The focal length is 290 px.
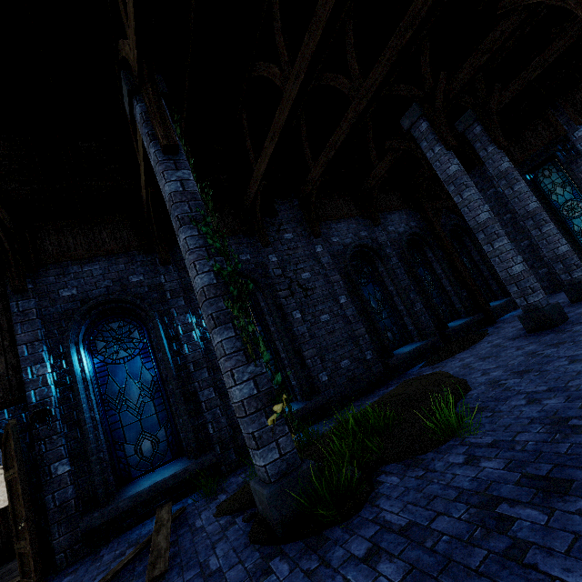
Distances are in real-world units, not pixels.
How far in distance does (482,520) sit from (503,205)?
16.1 meters

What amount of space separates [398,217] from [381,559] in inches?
477

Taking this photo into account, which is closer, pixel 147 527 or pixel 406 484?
pixel 406 484

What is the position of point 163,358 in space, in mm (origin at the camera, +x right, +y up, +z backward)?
(-3022, -1602, -6883)

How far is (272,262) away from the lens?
357 inches

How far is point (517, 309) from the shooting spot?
1289 centimetres

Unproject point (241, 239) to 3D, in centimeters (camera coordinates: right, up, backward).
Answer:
(-154, 160, -905)

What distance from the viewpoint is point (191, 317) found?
749cm

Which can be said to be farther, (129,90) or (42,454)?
(42,454)

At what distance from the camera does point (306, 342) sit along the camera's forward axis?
848 cm

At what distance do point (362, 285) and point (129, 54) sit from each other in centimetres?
881

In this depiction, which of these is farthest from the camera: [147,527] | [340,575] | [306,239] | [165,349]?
[306,239]

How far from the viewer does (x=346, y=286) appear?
993cm

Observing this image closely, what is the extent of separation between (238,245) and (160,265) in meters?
2.32

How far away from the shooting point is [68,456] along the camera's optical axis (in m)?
5.66

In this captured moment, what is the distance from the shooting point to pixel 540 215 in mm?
9312

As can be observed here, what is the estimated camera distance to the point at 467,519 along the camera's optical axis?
2.34 m

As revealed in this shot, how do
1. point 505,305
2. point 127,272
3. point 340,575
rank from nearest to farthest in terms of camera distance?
point 340,575, point 127,272, point 505,305

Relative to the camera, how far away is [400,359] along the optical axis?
916 centimetres

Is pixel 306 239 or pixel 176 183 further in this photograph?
pixel 306 239

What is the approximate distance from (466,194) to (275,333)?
6616mm

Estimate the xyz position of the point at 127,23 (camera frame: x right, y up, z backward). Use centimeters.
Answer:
(-261, 427, -464)

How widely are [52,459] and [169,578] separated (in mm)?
3812
